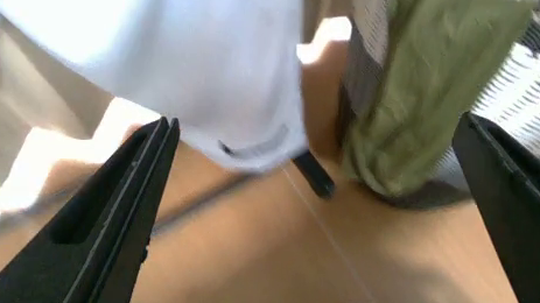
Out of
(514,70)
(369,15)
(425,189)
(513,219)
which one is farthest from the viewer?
(425,189)

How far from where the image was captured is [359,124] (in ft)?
1.889

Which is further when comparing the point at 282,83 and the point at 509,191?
the point at 282,83

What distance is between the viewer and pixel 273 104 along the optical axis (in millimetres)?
465

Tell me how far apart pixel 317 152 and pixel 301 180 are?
8.0 cm

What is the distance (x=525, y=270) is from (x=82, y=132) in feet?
2.679

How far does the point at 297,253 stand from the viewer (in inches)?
30.04

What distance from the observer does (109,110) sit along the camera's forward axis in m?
0.834

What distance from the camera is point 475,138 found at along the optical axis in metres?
0.138

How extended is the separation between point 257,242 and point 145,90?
430mm

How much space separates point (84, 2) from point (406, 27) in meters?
0.354

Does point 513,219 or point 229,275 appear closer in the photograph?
point 513,219

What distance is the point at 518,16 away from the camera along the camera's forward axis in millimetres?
384

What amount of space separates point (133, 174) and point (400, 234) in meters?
0.771

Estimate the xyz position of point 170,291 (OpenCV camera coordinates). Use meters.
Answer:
(-0.184, 0.260, 0.712)

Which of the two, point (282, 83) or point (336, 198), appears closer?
point (282, 83)

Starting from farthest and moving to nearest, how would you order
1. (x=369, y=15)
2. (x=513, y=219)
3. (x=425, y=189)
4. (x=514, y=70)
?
(x=425, y=189), (x=369, y=15), (x=514, y=70), (x=513, y=219)

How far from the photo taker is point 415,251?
78.1cm

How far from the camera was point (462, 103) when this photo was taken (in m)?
0.463

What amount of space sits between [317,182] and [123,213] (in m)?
0.735

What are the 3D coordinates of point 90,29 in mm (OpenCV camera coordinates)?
(-164, -112, 350)

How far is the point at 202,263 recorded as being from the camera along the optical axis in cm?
74.0

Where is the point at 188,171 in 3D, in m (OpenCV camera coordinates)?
(-0.176, 0.043, 0.826)
